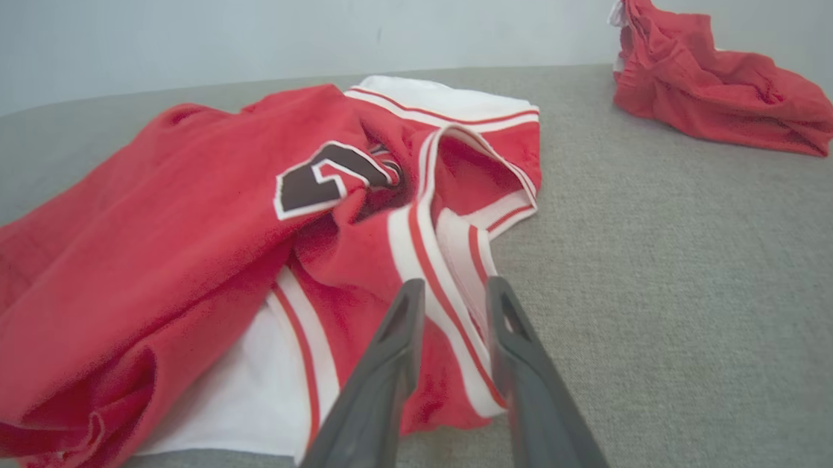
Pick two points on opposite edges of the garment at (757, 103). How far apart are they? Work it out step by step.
Physical size ≈ 17.3 cm
Edge pixels: (620, 42), (832, 137)
Size in pixels = √((832 − 620)² + (137 − 42)²) = 232 px
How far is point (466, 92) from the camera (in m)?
0.287
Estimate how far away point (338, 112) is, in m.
0.211
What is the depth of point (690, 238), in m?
0.198
